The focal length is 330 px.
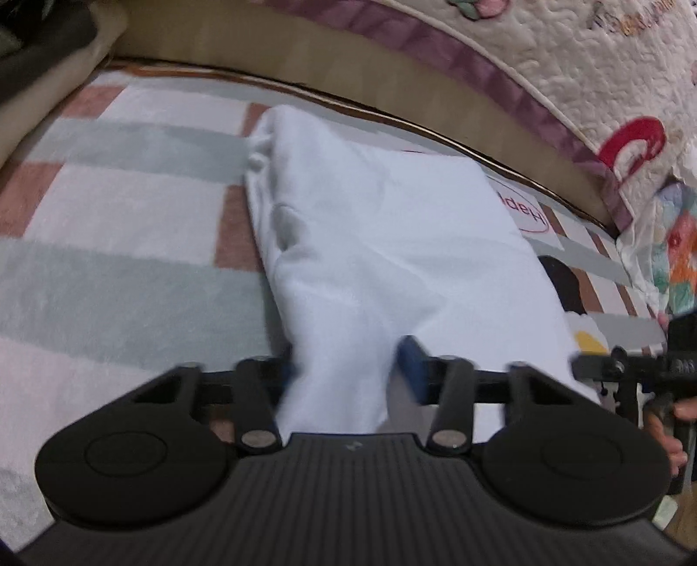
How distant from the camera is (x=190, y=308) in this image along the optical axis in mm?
153

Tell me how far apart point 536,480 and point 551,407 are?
2.4 cm

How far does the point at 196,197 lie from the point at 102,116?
0.465ft

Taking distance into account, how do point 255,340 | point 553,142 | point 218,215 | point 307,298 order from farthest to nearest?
point 553,142 → point 218,215 → point 255,340 → point 307,298

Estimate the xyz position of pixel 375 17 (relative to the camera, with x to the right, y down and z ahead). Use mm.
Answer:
(26, -276, 279)

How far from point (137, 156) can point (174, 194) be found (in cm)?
5.3

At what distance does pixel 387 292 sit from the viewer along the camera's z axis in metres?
0.157

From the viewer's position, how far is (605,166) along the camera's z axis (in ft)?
1.408

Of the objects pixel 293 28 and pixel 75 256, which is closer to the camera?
pixel 75 256

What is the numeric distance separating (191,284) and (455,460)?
154 millimetres

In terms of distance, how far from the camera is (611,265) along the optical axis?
0.500 m

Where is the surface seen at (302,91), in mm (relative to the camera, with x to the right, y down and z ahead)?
(-59, -209, 341)

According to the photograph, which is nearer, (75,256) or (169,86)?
(75,256)

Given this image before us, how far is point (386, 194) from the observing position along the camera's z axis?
206 mm

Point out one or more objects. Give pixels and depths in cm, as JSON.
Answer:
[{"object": "striped rug", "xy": [123, 210], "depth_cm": 16.5}]

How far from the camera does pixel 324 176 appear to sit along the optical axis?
17.6 cm

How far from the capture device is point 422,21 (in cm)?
28.3

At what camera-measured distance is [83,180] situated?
160 mm
